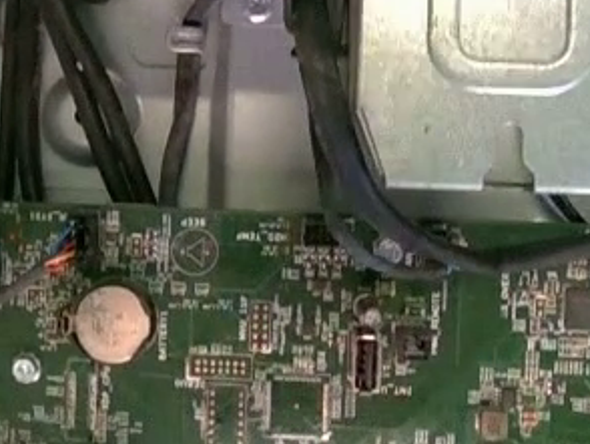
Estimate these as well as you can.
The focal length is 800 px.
Is it more than 10 centimetres from the camera to the green motherboard at (412, 358)?

yes

Let me check the distance from the green motherboard at (412, 358) to the spot at (247, 278).

approximately 4.7 centimetres

Is the spot at (472, 51) nearer the camera than the spot at (51, 230), or is it the reverse?

the spot at (472, 51)

i need the depth for the spot at (147, 119)

approximately 22.4 centimetres

Estimate depth: the spot at (354, 127).

approximately 13.9 centimetres

How much distance lies between the spot at (275, 228) and the spot at (51, 230), point to point?

approximately 6.0 centimetres

Give the depth of the spot at (275, 228) relative to the camera.

approximately 21.0 centimetres

